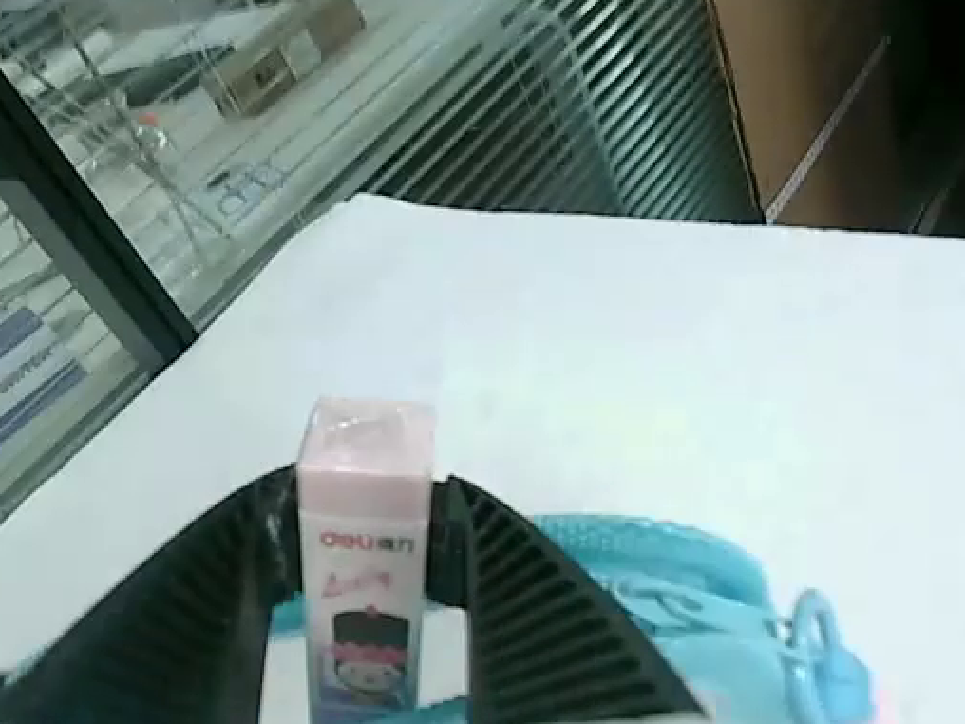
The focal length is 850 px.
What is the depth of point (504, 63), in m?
0.759
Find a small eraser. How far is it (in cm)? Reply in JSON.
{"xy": [367, 550], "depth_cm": 13.1}
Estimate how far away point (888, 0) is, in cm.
110.6
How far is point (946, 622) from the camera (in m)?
0.279
